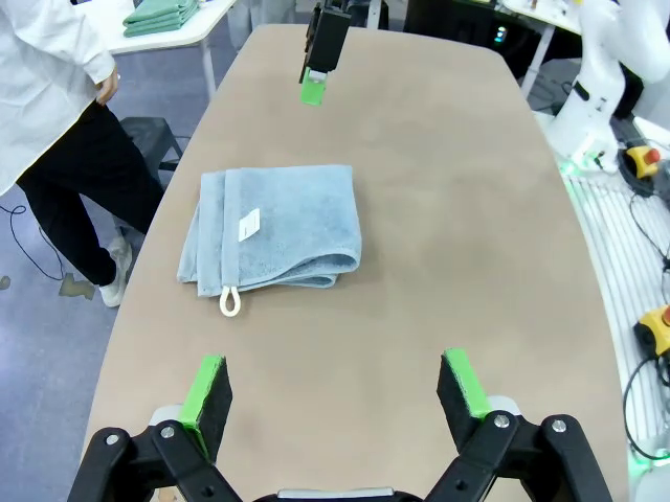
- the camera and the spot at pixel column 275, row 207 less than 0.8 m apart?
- Yep.
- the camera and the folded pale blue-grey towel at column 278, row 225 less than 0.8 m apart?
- Yep.
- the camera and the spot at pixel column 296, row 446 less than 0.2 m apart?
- Nope.
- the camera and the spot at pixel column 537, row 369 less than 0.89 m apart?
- Yep.
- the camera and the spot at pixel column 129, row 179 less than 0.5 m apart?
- Nope.
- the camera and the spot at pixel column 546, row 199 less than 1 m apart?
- Yep.
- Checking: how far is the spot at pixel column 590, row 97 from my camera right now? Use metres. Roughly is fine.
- About 0.63 m.
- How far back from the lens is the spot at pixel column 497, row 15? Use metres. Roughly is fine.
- About 1.31 m.
